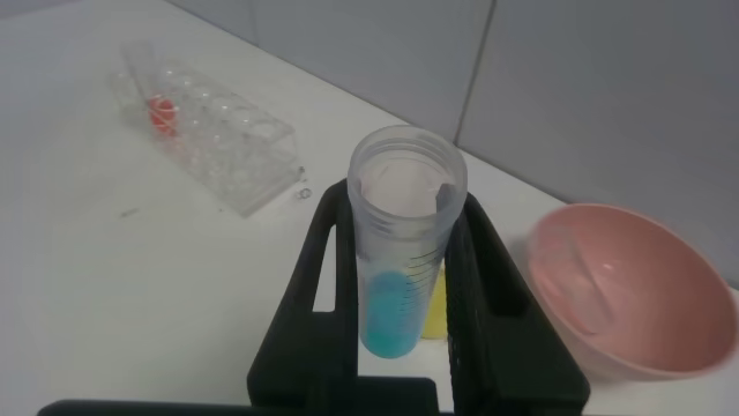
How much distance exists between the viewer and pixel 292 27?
56.9cm

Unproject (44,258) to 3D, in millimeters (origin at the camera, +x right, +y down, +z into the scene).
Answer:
(-309, 44, 355)

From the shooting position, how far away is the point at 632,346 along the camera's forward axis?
1.016 feet

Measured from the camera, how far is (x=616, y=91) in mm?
339

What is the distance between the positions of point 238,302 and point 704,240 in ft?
1.471

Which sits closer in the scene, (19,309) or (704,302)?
(704,302)

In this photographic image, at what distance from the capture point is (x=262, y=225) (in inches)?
15.48

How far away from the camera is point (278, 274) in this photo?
355mm

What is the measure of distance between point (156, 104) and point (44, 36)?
0.454m

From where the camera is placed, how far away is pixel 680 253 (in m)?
0.311

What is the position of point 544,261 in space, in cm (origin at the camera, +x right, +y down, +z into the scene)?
(16.1, 4.5, 33.8)

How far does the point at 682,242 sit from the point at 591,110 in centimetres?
14.2

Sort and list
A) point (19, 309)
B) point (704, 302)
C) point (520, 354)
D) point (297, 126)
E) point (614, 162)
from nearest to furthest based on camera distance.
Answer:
point (520, 354)
point (704, 302)
point (19, 309)
point (614, 162)
point (297, 126)

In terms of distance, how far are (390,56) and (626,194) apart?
31.6cm

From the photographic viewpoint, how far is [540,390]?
6.3 cm

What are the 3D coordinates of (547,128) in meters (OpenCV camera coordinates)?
(0.195, -0.089, 0.401)

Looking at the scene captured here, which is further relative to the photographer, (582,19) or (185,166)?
(185,166)

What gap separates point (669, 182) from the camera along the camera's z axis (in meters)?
0.353

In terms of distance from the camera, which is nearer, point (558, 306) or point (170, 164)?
point (558, 306)

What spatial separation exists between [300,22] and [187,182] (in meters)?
0.296

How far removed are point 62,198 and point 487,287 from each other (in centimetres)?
49.2

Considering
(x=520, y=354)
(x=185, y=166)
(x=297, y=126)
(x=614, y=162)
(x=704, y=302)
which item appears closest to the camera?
(x=520, y=354)

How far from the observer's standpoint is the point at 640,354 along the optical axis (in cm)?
30.2
